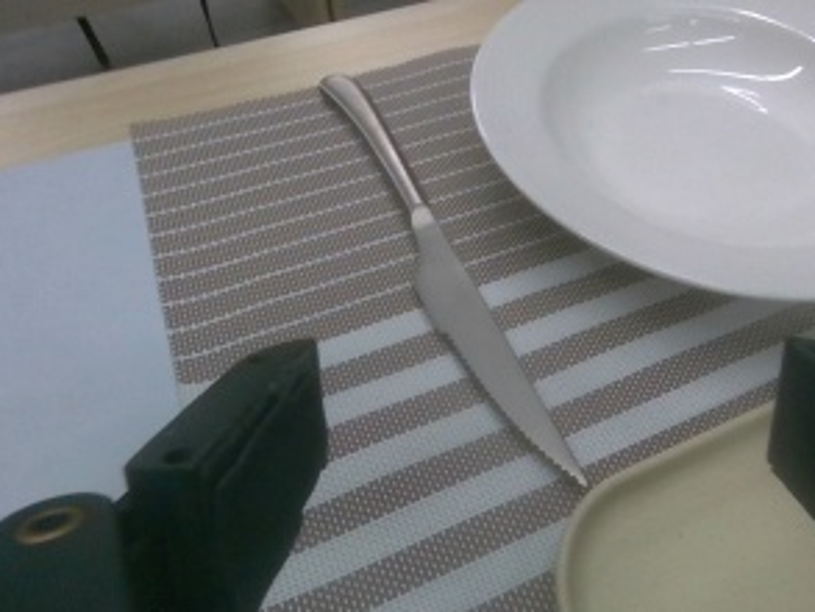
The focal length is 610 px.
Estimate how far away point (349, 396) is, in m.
0.200
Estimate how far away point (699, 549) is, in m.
0.172
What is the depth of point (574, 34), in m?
0.275
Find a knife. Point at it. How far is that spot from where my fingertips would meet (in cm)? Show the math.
Where the fingertips would meet: pixel (541, 374), depth ≈ 11.4 cm
Knife: pixel (457, 285), depth ≈ 22.4 cm
Forward = object depth − fingertip depth = 22.4 − 11.4 = 11.0 cm
Right of the fingertips ≈ -2.2 cm
Down from the fingertips ≈ -2.6 cm
Total distance = √(forward² + right² + down²) = √(11.0² + (-2.2)² + (-2.6)²) = 11.5 cm
